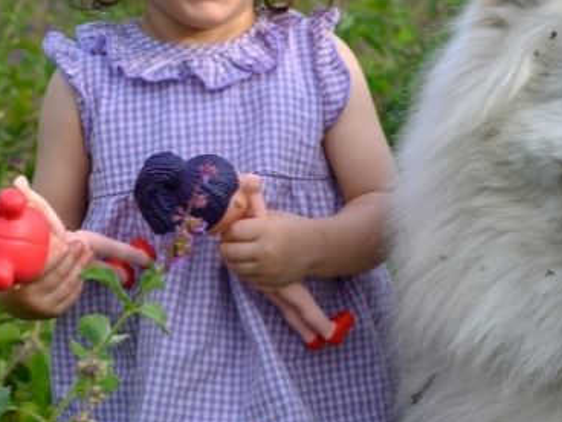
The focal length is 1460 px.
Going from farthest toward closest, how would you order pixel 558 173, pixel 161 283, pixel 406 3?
pixel 406 3, pixel 558 173, pixel 161 283

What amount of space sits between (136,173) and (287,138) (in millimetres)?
312

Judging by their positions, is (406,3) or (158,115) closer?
(158,115)

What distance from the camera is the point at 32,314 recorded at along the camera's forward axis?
275 cm

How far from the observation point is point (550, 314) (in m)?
2.75

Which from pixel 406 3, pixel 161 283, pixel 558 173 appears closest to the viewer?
pixel 161 283

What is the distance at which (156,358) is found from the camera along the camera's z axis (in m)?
2.88

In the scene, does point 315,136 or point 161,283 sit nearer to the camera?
point 161,283

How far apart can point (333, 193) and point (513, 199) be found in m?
0.44

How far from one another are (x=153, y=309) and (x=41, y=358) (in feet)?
4.82

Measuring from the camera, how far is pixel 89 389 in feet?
7.31

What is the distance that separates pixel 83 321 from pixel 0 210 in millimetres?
405

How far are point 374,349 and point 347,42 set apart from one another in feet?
4.67

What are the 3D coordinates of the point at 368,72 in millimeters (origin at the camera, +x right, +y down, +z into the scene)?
(253, -399, 4197)

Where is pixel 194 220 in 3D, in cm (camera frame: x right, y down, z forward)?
(-14, 2, 243)

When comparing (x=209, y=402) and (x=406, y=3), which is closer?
(x=209, y=402)

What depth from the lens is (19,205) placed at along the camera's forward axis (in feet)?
8.23

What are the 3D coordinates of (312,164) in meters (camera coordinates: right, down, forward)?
(0.06, -0.10, 3.00)

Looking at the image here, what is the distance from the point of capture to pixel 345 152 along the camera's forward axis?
9.97 ft

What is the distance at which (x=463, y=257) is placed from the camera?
2.81 meters

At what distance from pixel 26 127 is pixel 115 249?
175 cm

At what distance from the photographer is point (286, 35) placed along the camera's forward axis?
306cm

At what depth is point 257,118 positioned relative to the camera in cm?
296
